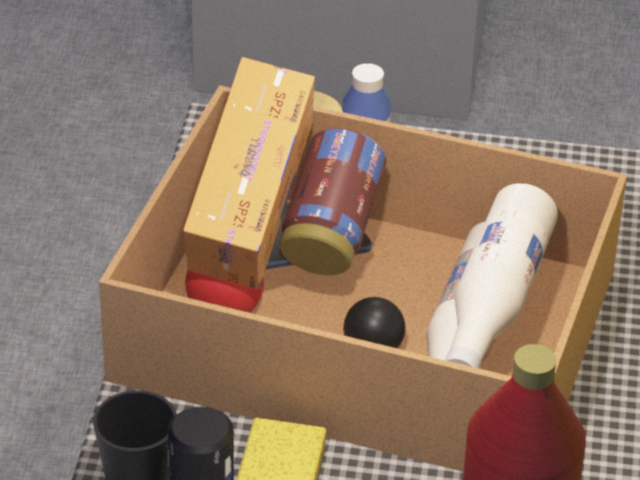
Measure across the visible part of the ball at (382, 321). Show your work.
Physical span ≈ 5.3 cm
Edges: (347, 313), (405, 327)
Span in the image = √((405 - 347)² + (327 - 313)²) = 60 px
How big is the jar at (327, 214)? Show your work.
Physical span ≈ 13.4 cm
Edges: (309, 271), (356, 131)
Span in the image = √((356 - 309)² + (271 - 131)²) = 148 px
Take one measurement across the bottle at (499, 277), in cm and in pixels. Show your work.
Physical span ≈ 5.9 cm
Edges: (467, 264), (529, 289)
Span in the image = √((529 - 467)² + (289 - 264)²) = 67 px
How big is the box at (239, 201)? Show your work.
Physical span ≈ 19.6 cm
Edges: (215, 277), (282, 68)
Span in the image = √((282 - 215)² + (277 - 68)²) = 219 px
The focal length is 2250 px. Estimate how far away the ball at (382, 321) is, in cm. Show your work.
Distance = focal length × physical span / span in the image = 2250 × 5.3 / 60 = 198.8 cm
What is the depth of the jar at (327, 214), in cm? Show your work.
Distance = focal length × physical span / span in the image = 2250 × 13.4 / 148 = 203.7 cm
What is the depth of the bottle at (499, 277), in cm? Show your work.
Distance = focal length × physical span / span in the image = 2250 × 5.9 / 67 = 198.1 cm
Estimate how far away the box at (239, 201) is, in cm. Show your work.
Distance = focal length × physical span / span in the image = 2250 × 19.6 / 219 = 201.4 cm
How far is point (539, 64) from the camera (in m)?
3.512
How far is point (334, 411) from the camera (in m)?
1.952
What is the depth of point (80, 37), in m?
3.542
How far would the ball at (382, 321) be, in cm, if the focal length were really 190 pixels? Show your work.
Distance = focal length × physical span / span in the image = 190 × 5.3 / 60 = 16.8 cm
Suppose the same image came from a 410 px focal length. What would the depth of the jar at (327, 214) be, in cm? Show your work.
Distance = focal length × physical span / span in the image = 410 × 13.4 / 148 = 37.1 cm
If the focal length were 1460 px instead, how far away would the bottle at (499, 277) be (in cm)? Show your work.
Distance = focal length × physical span / span in the image = 1460 × 5.9 / 67 = 128.6 cm
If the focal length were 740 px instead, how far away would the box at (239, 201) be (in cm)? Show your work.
Distance = focal length × physical span / span in the image = 740 × 19.6 / 219 = 66.2 cm
